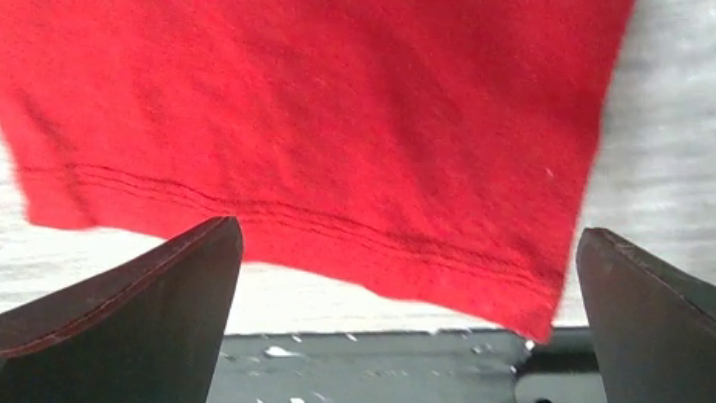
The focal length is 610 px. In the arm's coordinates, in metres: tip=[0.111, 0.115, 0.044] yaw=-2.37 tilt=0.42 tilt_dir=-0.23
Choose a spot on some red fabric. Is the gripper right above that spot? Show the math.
Red fabric: pixel (320, 19)
Where the gripper would land: (434, 173)
Gap right in the image ≈ -0.032 m
Gap up in the image ≈ 0.043 m
Image right, in the arm's axes = (cos(yaw), sin(yaw)) = (cos(-2.37), sin(-2.37)) = (-0.717, -0.697)
Image up, in the arm's axes = (-sin(yaw), cos(yaw)) = (0.697, -0.717)
Move = gap right × image right + gap up × image up = -0.032 × (-0.717, -0.697) + 0.043 × (0.697, -0.717) = (0.053, -0.009) m
Target = tip + move = (0.111, 0.115) + (0.053, -0.009) = (0.164, 0.106) m
Length of the move = √(0.053² + (-0.009)²) = 0.054 m
Lined up (within 0.02 m)? 0.054 ≥ 0.02, so no
